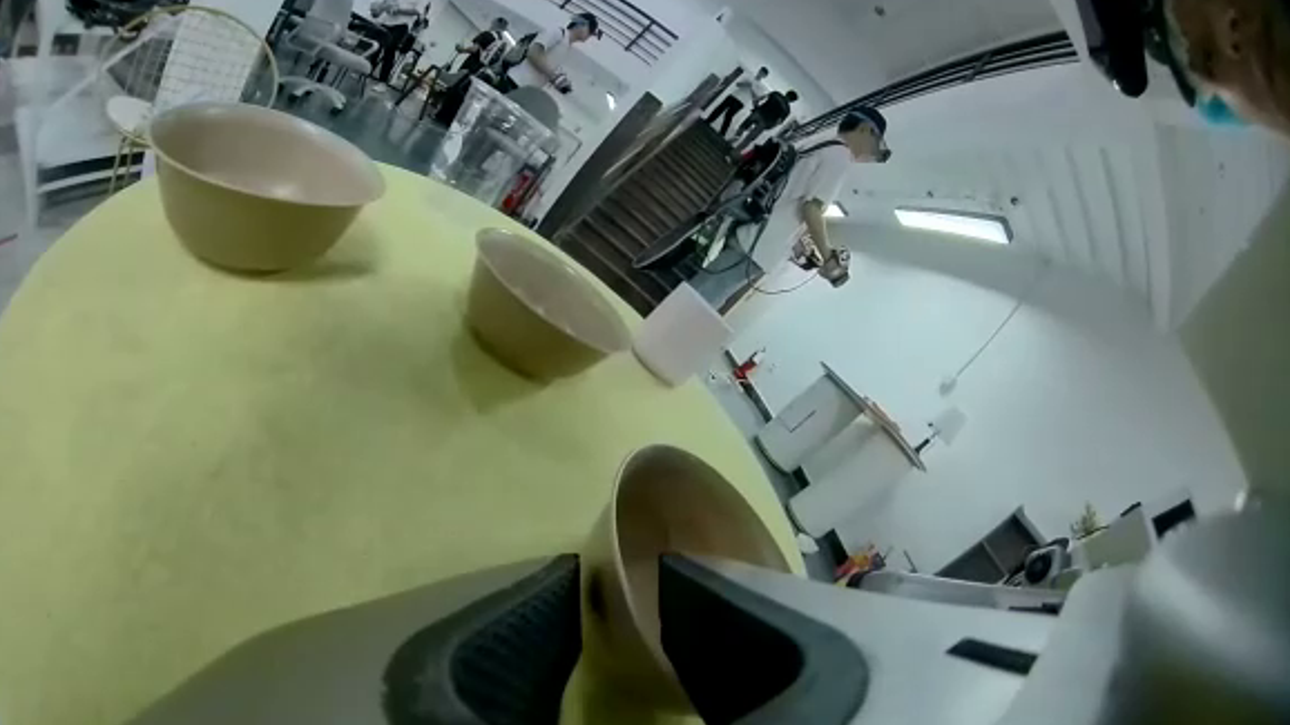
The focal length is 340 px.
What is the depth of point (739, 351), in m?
4.288
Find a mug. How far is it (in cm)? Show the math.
Location: (677, 335)
Edge pixels: (654, 312), (709, 367)
Apparent size = sqrt((709 - 654)**2 + (367 - 312)**2) = 78 px
Real size ~ 8.5 cm
Depth = focal length * real size / apparent size = 340 * 8.5 / 78 = 37.1 cm
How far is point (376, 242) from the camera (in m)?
0.182
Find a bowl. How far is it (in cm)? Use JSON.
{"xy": [688, 503], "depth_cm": 14.3}
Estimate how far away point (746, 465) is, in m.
0.380
